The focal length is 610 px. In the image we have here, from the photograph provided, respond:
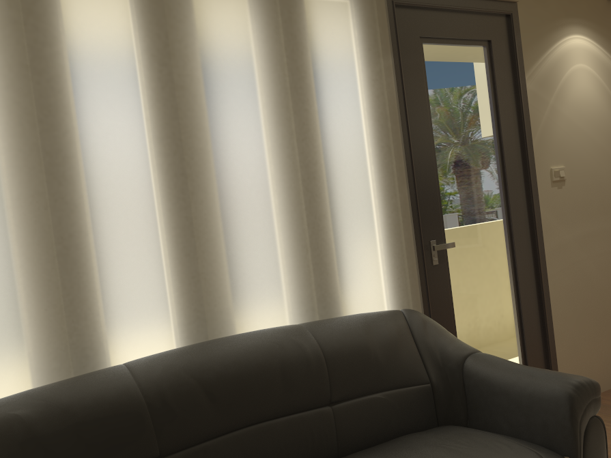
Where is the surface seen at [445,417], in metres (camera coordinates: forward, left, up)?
(2.59, -0.60, -0.81)

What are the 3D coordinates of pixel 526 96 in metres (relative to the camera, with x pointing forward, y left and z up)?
(3.64, -1.32, 0.79)

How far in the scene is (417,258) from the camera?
316 centimetres

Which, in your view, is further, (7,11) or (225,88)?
(225,88)

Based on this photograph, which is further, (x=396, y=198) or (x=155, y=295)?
(x=396, y=198)

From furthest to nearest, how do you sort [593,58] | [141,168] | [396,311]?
[593,58]
[396,311]
[141,168]

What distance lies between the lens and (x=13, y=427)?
184cm

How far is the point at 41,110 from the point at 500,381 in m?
2.05

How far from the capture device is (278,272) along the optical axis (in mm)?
2717

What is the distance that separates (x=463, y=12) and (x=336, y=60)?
3.25ft

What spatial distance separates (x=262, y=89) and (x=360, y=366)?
1.28 meters

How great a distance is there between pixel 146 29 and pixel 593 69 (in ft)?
9.71

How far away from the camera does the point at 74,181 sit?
2295 millimetres

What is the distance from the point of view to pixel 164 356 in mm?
2181

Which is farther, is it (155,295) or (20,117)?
(155,295)

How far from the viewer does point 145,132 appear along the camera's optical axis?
244 cm

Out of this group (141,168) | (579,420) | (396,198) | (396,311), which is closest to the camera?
(579,420)

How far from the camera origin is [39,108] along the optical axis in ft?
7.36

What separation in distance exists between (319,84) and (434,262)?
112 centimetres

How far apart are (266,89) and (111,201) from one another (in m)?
0.86

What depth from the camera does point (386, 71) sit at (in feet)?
10.1

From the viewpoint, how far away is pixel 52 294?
7.32 feet

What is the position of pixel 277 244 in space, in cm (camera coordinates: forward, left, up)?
(272, 13, -7)
